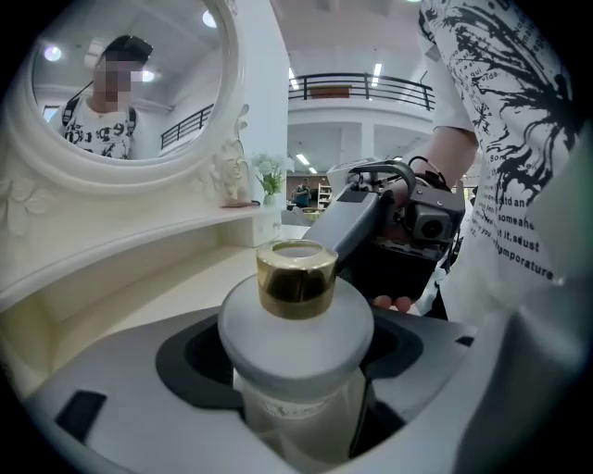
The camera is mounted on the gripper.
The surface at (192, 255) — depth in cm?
About 26.0 cm
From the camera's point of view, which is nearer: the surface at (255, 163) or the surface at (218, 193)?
The surface at (218, 193)
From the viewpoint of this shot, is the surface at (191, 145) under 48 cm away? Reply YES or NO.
YES
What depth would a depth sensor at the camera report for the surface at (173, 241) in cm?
About 21.8 cm
